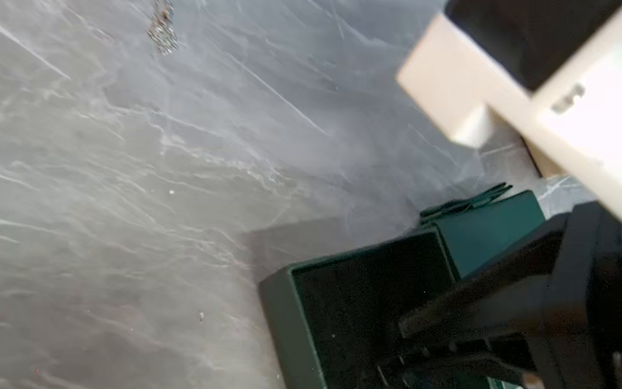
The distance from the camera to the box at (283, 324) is 16.3 cm.
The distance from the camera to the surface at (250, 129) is 20.5 cm.
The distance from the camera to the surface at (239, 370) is 16.1 cm.
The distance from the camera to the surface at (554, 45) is 9.3 cm.
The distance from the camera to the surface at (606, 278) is 10.9 cm.
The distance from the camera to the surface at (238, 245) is 18.1 cm.
